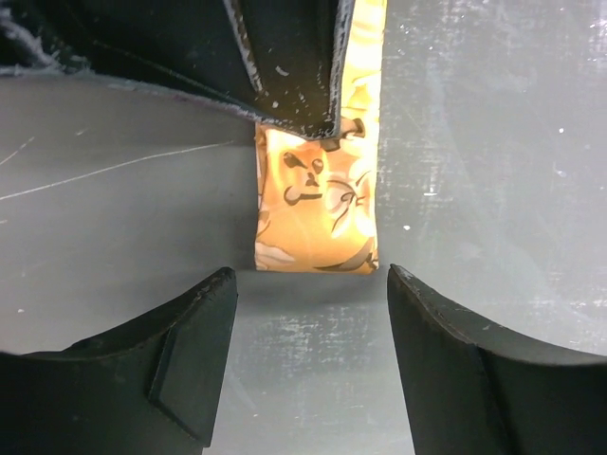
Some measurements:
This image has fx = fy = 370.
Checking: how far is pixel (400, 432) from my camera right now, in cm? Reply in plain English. Pixel (400, 432) is at a depth of 17.6 cm.
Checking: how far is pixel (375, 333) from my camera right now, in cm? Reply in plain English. Pixel (375, 333) is at a depth of 16.2 cm.
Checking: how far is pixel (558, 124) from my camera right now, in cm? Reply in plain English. Pixel (558, 124) is at a depth of 14.5 cm.
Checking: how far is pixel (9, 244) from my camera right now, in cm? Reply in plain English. Pixel (9, 244) is at a depth of 14.1 cm.
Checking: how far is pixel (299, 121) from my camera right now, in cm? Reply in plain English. Pixel (299, 121) is at a depth of 11.6 cm.
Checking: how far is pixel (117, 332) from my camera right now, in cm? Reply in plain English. Pixel (117, 332) is at a depth of 8.4 cm.
